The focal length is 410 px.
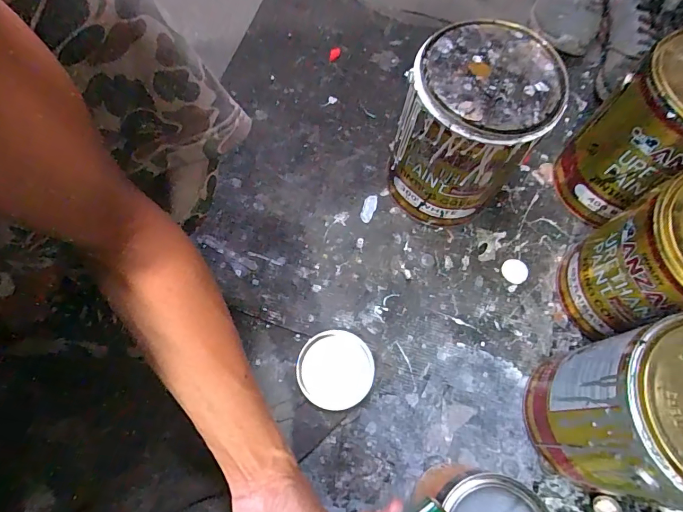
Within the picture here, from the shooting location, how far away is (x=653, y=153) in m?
0.48

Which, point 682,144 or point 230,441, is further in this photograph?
point 682,144

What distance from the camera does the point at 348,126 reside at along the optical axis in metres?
0.67

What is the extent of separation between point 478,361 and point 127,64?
1.649 feet

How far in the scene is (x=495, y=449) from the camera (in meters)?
0.51

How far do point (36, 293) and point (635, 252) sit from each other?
0.64m

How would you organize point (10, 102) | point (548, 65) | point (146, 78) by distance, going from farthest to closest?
point (548, 65) > point (146, 78) > point (10, 102)

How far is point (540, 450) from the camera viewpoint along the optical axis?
0.51 meters

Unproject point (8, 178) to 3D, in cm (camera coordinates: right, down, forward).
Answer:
(-18.8, -4.4, 23.3)

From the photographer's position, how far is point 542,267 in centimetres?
59.8

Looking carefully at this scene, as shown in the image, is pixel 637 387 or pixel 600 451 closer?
pixel 637 387

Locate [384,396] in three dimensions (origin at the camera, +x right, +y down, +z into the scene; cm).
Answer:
(5.5, 17.9, 52.5)

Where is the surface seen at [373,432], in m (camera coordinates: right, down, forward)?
(0.039, 0.218, 0.508)

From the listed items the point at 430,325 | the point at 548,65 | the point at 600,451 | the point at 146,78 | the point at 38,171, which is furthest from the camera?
the point at 430,325

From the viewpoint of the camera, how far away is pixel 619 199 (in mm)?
548

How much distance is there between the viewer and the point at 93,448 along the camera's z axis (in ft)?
1.55

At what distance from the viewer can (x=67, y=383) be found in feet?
1.54

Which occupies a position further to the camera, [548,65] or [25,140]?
[548,65]

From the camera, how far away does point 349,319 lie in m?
0.55

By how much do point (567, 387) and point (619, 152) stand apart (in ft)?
0.97

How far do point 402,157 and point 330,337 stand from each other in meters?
0.25

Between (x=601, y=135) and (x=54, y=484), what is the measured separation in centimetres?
77.7

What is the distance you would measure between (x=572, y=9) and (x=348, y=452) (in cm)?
79.3
